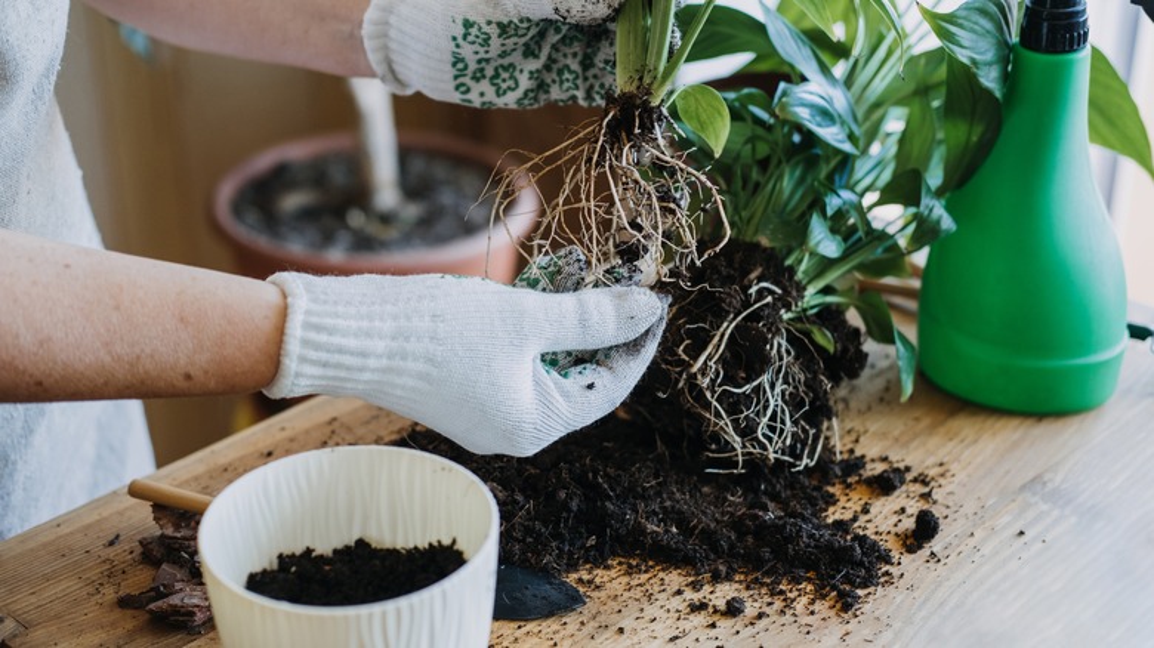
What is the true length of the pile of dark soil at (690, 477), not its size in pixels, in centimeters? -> 26.9 cm
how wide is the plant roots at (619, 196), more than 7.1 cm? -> yes
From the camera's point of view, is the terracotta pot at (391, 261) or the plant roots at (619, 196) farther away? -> the terracotta pot
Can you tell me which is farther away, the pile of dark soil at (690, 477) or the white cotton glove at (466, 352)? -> the pile of dark soil
